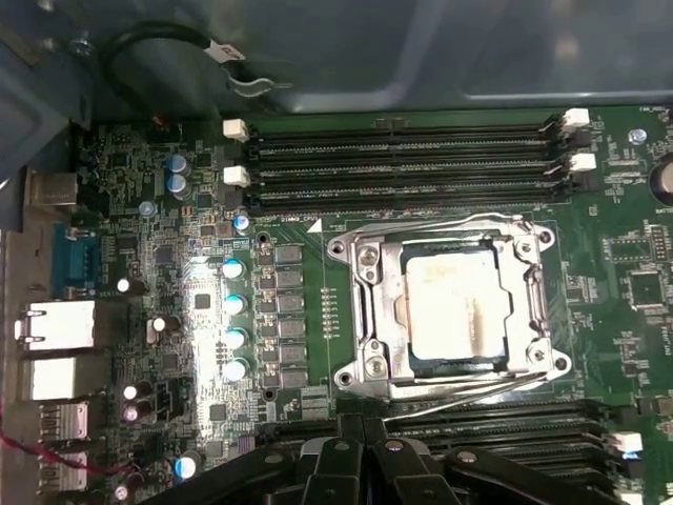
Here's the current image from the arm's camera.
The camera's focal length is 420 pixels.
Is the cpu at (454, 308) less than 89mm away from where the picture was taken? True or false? False
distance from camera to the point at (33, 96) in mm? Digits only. 122
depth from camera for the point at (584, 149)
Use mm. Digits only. 184
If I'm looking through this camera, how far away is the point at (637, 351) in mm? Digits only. 185
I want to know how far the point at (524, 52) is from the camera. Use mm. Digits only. 159
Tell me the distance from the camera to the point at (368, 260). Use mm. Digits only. 181
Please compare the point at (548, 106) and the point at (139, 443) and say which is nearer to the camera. point at (139, 443)
